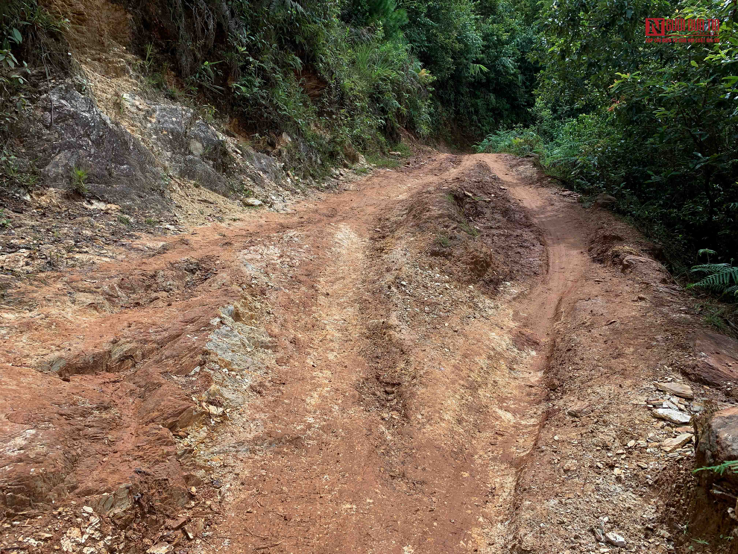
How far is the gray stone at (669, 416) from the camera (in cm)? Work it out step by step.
Opposite edges: (653, 409), (690, 421)
Physical size ≈ 29.6 cm
Size in pixels = √((690 − 653)² + (421 − 409)²) = 39 px
Focal length ≈ 430 px
Distance from the camera = focal length × physical size ÷ size in pixels = 430 × 29.6 ÷ 39 = 326.4 cm
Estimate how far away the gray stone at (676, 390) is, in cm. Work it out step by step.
Opposite edges: (654, 383), (693, 395)
Physical size ≈ 33.9 cm
Size in pixels = √((693 − 654)² + (395 − 383)²) = 41 px
Distance from the camera = focal length × physical size ÷ size in pixels = 430 × 33.9 ÷ 41 = 355.5 cm
